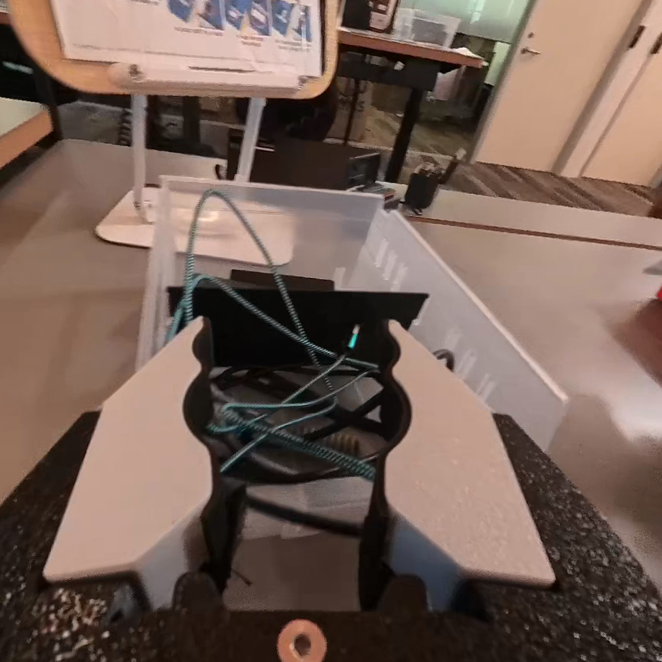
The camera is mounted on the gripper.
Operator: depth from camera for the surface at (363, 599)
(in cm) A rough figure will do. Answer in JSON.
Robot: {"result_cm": 21}
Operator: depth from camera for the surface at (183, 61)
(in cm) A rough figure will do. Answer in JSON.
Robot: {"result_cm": 39}
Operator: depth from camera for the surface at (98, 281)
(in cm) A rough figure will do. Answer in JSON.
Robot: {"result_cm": 39}
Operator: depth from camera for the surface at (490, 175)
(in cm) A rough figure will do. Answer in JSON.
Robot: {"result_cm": 403}
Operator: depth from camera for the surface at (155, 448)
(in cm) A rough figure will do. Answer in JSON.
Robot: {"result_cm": 8}
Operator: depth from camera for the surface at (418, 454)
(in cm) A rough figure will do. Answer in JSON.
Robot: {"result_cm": 8}
